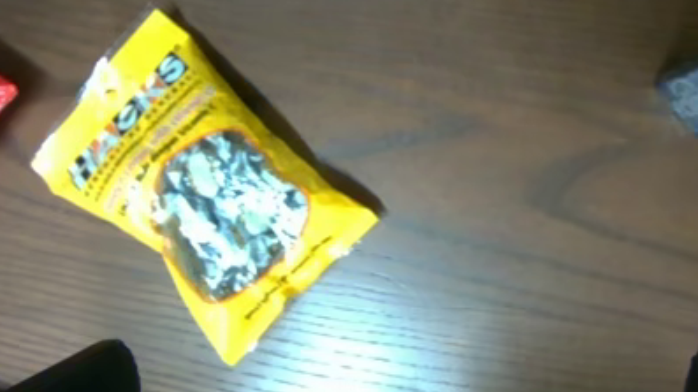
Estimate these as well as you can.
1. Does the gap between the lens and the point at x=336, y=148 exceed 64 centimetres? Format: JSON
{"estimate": false}
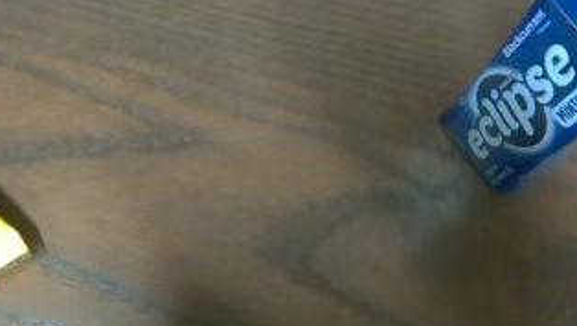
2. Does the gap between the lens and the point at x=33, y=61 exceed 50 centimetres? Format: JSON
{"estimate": false}
